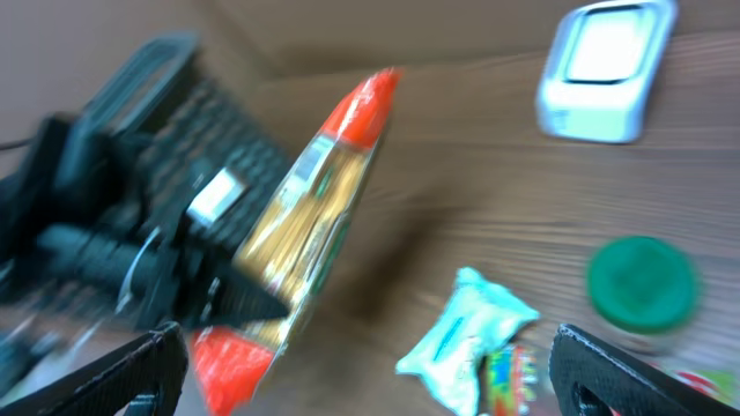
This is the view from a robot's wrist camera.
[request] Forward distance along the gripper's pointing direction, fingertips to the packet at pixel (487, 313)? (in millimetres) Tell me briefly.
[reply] About 196 mm, forward only.
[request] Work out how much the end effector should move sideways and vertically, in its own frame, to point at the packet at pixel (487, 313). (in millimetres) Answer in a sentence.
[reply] Go 108 mm right and 158 mm down.
